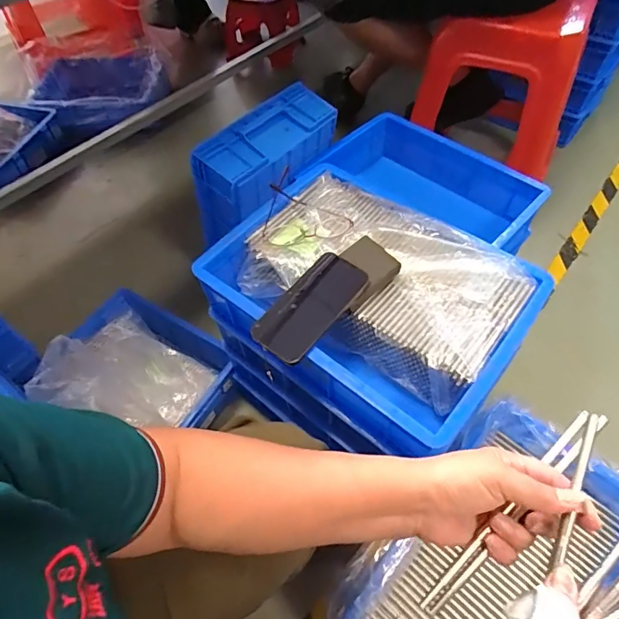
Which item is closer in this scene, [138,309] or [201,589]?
[201,589]

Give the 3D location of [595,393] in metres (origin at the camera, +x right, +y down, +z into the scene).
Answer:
(0.647, 0.189, 1.009)

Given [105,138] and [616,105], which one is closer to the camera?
[105,138]

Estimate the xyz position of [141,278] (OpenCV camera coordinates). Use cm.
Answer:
(-48.2, -9.0, 127.8)

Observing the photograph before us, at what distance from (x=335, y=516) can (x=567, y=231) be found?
1128mm

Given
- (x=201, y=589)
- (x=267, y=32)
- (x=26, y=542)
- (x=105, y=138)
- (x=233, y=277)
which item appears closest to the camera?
(x=26, y=542)

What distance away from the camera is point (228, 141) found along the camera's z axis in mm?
803

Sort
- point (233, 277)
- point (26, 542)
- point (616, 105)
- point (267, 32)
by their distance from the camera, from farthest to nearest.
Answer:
1. point (267, 32)
2. point (616, 105)
3. point (233, 277)
4. point (26, 542)

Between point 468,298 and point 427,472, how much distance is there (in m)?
0.312

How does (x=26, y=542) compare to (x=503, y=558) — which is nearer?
(x=26, y=542)

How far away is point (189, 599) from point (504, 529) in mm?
280

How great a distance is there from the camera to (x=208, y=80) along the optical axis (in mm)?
1378

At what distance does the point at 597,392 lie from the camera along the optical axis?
1.006 metres

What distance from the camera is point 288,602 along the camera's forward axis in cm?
73.1

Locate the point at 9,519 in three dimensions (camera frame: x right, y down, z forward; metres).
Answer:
(-0.131, 0.092, 0.195)

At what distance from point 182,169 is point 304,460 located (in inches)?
51.16

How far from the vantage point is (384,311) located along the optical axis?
0.599 metres

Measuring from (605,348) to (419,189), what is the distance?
0.568 metres

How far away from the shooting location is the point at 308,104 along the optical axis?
869mm

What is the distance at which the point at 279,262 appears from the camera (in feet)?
2.070

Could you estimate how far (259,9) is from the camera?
1.744 metres

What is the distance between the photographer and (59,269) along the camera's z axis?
4.154 ft

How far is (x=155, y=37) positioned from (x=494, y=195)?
4.417ft
